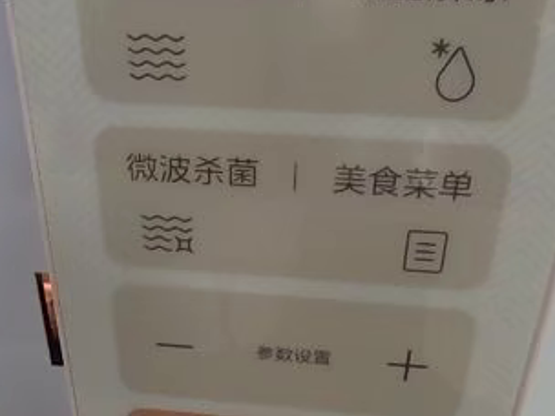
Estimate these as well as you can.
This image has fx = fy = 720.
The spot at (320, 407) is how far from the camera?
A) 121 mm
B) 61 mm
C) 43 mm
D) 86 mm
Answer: A
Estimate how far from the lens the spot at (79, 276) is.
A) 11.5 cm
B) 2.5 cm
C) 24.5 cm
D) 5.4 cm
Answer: A
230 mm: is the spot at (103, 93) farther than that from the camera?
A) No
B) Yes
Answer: A
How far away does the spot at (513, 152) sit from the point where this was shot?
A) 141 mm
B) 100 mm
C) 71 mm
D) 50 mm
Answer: B
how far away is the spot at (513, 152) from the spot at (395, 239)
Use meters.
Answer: 0.020 m
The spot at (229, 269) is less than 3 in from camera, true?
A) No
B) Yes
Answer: A
